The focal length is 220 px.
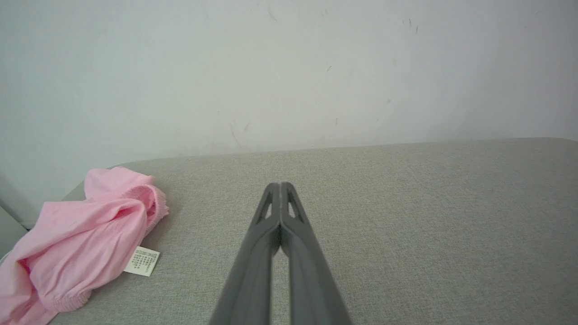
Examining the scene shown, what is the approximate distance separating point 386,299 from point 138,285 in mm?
245

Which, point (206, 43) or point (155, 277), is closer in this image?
point (155, 277)

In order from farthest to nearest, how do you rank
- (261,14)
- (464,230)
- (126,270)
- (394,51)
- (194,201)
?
(394,51)
(261,14)
(194,201)
(464,230)
(126,270)

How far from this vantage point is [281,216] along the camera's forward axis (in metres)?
0.08

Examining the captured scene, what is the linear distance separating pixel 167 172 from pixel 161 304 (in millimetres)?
251

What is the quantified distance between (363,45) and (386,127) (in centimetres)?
21.1

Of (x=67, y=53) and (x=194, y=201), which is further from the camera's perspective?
(x=67, y=53)

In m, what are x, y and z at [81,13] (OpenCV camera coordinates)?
(-0.408, -0.316, 0.402)

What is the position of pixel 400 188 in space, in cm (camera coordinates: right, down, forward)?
(16.2, 2.1, 31.6)

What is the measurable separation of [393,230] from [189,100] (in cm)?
50.2

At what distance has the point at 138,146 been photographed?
584 millimetres

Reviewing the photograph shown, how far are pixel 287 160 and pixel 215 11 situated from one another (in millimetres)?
323

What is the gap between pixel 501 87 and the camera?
513 mm

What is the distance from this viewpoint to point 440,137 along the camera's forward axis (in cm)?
59.3

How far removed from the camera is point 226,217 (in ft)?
0.94

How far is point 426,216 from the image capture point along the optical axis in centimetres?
26.9

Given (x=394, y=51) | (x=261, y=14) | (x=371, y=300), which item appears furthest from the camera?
(x=394, y=51)

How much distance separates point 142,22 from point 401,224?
58.1cm

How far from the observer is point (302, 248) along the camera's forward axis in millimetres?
70

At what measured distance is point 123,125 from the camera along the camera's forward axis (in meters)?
0.55

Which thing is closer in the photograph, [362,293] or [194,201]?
[362,293]

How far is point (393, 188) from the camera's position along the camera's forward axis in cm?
31.5

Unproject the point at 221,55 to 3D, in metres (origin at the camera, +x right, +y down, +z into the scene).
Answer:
(-0.141, -0.250, 0.462)
